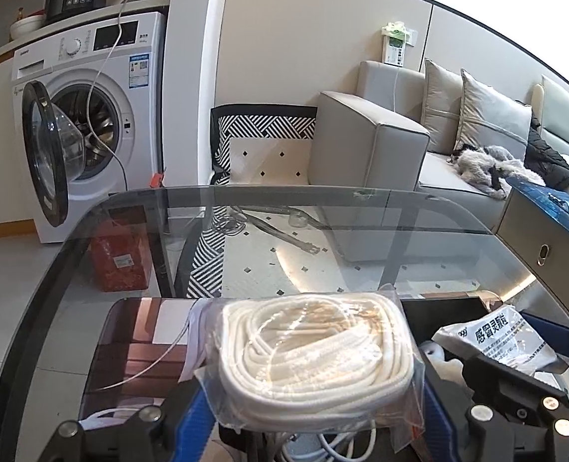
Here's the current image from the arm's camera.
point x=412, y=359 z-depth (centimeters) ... 9.4
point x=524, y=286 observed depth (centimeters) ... 33.8
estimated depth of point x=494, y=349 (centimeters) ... 12.2
